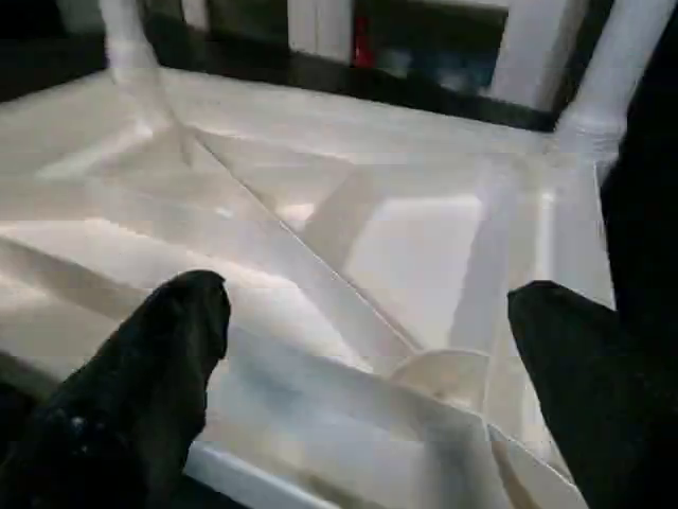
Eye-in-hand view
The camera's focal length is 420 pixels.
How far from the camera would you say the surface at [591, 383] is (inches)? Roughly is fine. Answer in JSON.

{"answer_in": 3}

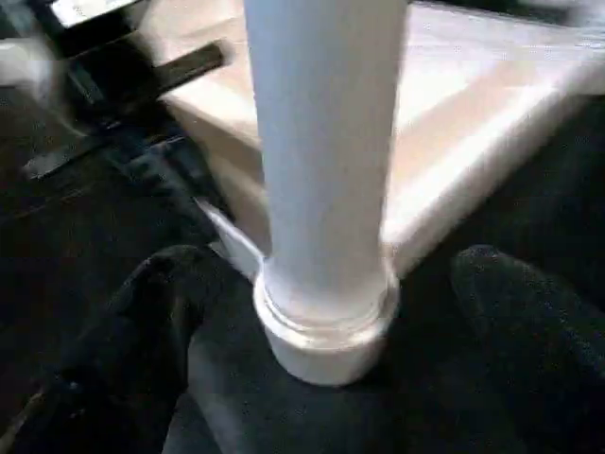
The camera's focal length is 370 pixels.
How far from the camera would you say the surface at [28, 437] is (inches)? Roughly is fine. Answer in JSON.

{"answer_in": 2}

